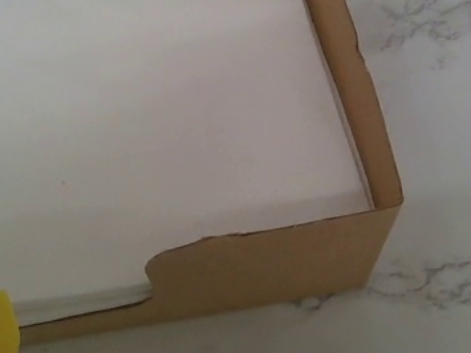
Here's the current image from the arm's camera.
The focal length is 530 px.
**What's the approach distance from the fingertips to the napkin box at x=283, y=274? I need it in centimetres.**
4.1

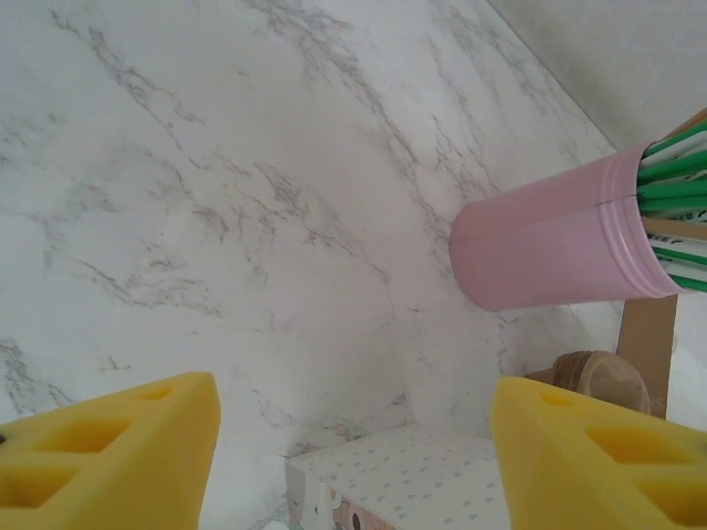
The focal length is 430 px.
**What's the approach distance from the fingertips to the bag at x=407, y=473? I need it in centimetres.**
7.3

